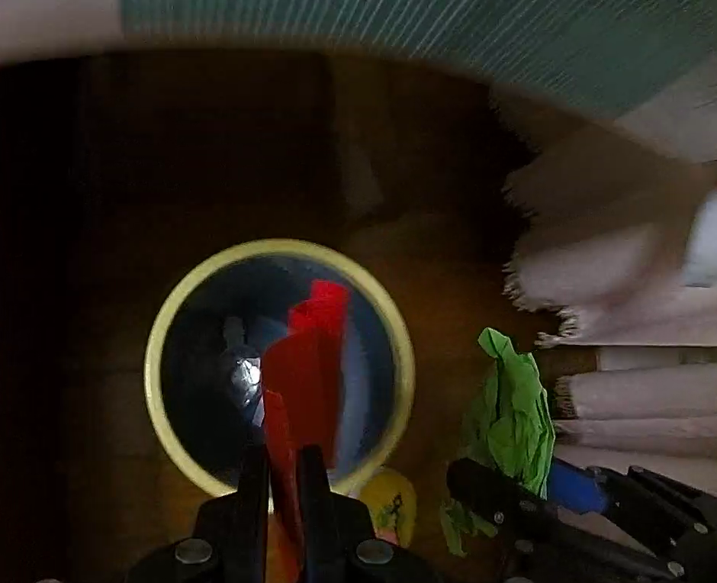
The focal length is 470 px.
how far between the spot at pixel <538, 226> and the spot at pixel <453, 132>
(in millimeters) 236 mm.
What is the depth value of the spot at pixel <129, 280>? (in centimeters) 57.0 cm.
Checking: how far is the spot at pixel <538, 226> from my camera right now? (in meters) 0.708 m.
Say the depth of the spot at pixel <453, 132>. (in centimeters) 81.2 cm.
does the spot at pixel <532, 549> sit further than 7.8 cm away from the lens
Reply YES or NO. YES.
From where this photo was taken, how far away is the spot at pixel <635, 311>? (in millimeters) 558 mm.
